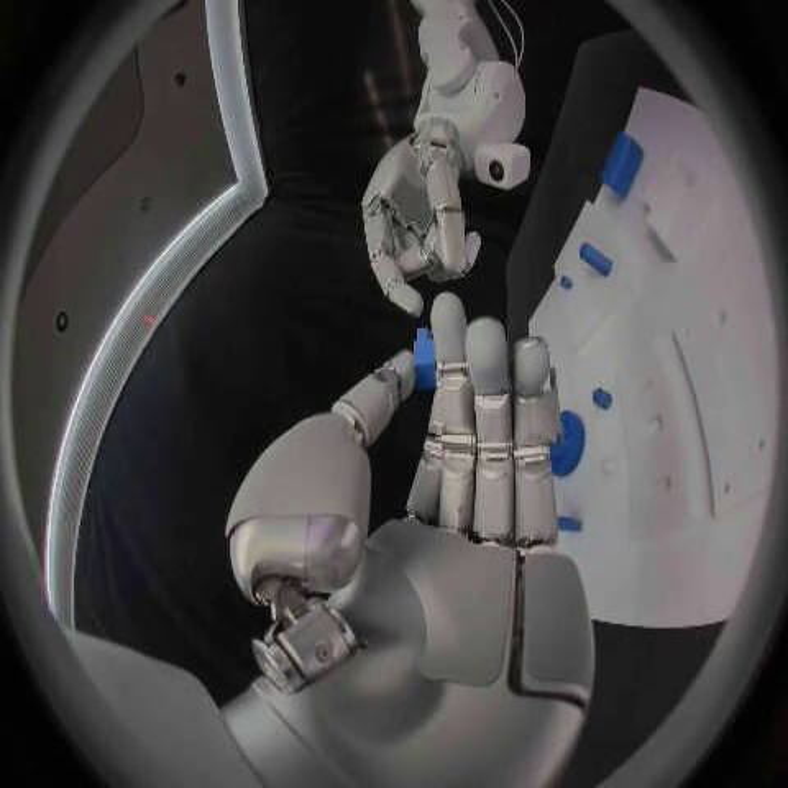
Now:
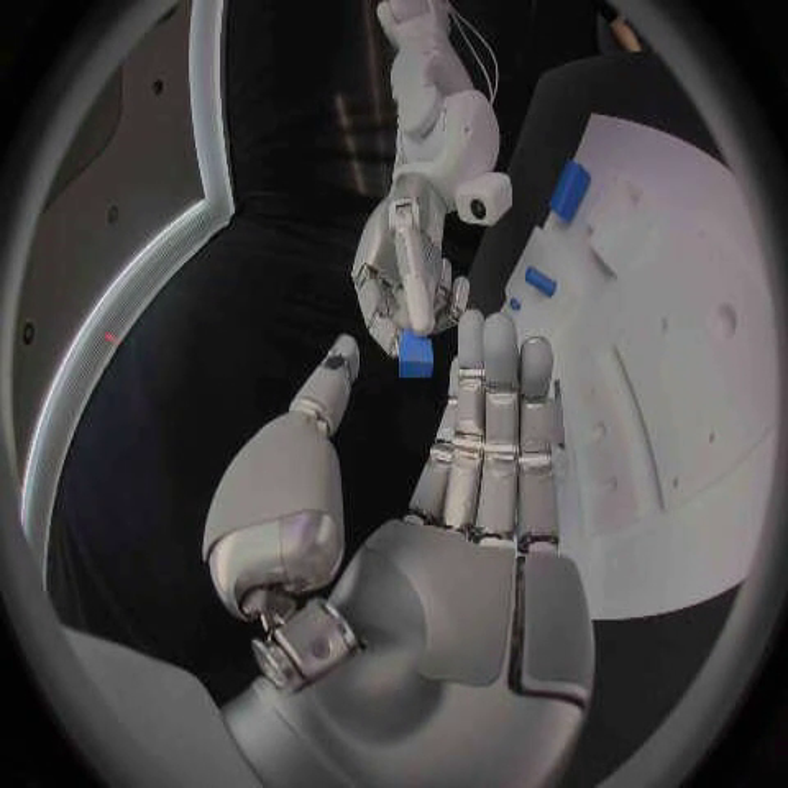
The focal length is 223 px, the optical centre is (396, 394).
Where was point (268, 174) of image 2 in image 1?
[299, 154]
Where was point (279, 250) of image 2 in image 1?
[315, 228]
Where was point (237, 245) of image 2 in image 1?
[271, 225]
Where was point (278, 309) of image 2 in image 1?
[315, 286]
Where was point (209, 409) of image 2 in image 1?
[247, 386]
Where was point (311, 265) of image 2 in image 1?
[347, 242]
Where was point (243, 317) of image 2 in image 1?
[280, 295]
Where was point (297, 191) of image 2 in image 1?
[331, 169]
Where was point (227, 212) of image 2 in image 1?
[261, 194]
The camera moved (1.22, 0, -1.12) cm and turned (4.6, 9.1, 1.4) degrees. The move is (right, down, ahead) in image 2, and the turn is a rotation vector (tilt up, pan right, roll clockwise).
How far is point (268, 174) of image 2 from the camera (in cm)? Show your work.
Match in image 1: (299, 154)
Lens distortion: too large to triangulate
Depth by eye ≈ 104.3 cm
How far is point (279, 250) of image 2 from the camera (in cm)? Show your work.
Match in image 1: (315, 228)
Lens distortion: too large to triangulate
Depth by eye ≈ 113.4 cm
